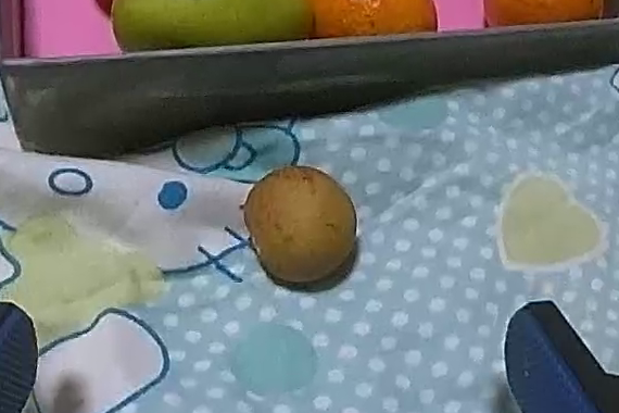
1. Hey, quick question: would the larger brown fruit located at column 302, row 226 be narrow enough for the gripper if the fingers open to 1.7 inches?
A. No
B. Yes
B
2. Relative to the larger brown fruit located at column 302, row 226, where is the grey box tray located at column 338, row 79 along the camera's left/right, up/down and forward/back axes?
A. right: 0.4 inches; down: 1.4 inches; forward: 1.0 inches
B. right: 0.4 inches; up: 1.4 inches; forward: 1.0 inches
B
